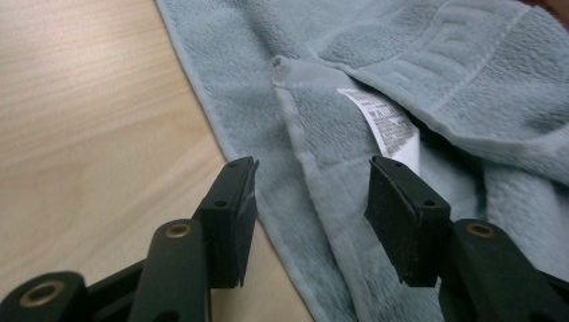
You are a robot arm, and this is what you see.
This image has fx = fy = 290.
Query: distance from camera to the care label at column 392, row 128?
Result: About 155 mm.
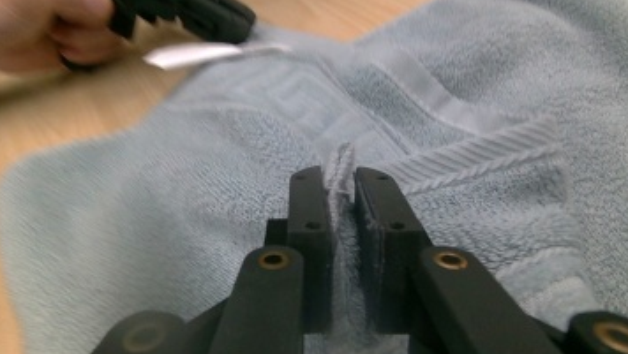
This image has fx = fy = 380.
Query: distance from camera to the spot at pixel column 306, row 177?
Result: About 117 mm.
